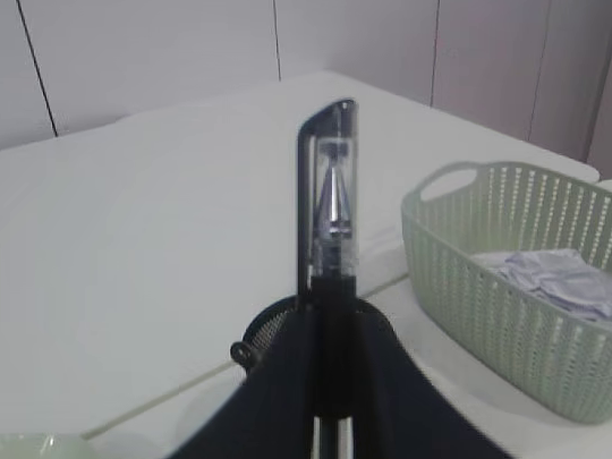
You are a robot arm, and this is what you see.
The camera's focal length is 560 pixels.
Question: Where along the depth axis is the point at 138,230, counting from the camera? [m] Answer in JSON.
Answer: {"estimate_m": 0.597}

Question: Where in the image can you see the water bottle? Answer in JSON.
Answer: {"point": null}

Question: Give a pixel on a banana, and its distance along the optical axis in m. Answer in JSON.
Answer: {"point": null, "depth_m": null}

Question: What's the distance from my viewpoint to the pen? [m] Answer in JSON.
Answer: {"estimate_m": 0.115}

